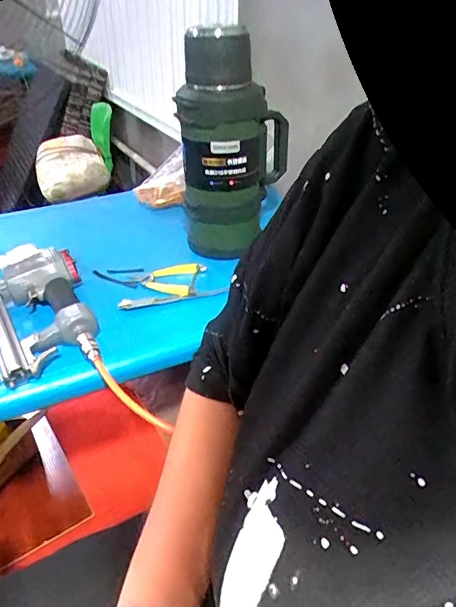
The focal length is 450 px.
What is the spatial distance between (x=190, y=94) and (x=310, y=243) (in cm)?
56.1

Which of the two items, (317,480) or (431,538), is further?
(317,480)

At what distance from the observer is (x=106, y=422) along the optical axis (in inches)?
43.82

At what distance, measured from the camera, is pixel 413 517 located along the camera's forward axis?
188 millimetres

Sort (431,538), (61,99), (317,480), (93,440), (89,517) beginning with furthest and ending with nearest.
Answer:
(61,99)
(93,440)
(89,517)
(317,480)
(431,538)

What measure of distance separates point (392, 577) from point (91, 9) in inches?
45.26

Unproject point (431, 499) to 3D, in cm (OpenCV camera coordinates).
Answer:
(8.5, 8.2, 18.7)

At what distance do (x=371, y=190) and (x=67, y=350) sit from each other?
0.52 meters

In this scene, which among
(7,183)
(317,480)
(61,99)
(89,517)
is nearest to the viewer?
(317,480)

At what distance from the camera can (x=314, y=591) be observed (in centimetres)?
19.9

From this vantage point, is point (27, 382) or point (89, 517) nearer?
point (27, 382)

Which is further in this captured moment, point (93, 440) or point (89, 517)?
point (93, 440)

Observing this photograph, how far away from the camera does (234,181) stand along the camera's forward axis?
76.8 centimetres

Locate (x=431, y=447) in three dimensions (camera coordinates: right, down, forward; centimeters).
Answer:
(8.8, 6.2, 19.3)

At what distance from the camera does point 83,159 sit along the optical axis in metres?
1.91

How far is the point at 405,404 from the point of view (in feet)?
0.66

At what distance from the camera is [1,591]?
0.40 metres

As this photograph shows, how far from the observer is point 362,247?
0.23 m

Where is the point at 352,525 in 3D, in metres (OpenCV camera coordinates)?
(0.056, 0.100, 0.200)

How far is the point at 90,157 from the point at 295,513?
1.95 meters

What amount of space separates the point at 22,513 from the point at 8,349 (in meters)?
0.42

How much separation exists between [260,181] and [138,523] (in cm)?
59.8

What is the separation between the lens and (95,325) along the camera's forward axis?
2.090 ft
